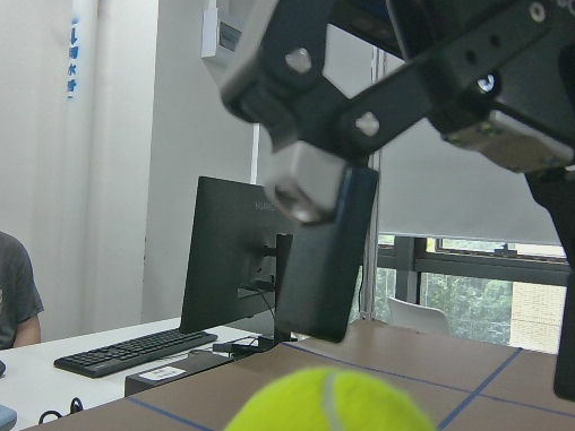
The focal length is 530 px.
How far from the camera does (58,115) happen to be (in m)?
2.569

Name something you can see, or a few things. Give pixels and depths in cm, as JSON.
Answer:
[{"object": "ball", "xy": [328, 427], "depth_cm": 12.1}]

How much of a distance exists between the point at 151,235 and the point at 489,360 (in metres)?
1.705

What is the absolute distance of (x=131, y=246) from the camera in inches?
95.60

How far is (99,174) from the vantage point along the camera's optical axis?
8.334ft

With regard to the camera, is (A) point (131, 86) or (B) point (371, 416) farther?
(A) point (131, 86)

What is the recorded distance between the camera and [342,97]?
0.110 m

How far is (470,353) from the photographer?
113.7cm

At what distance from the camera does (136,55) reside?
244.4 centimetres

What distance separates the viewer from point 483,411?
79.7 cm

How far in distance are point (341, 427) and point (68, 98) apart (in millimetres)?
2647

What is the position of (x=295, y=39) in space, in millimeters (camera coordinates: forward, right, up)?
(104, 2, 35)

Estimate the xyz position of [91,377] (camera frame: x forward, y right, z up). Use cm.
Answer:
(114.6, -42.8, -35.3)

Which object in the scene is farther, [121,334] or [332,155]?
[121,334]

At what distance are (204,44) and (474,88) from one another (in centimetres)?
269.6

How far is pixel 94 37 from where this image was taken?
8.221 feet

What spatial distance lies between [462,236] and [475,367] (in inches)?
57.42
